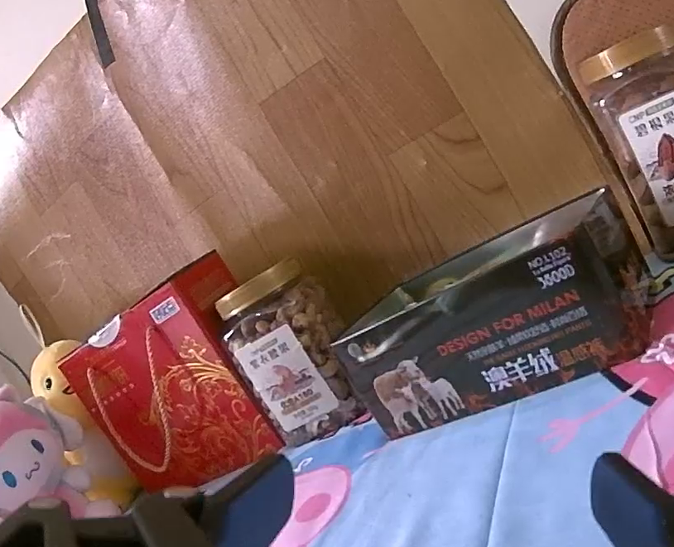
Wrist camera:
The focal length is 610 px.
- The surface at <13, 458> is how far from the camera in centimetres? No need to be exact.
- 56 cm.
- Distance of the surface at <559, 345> from the lens in centimetres? No need to be exact.
- 34 cm.
- What distance separates the surface at <535, 153> from the camera in centimetres? No need to be exact.
- 56 cm.
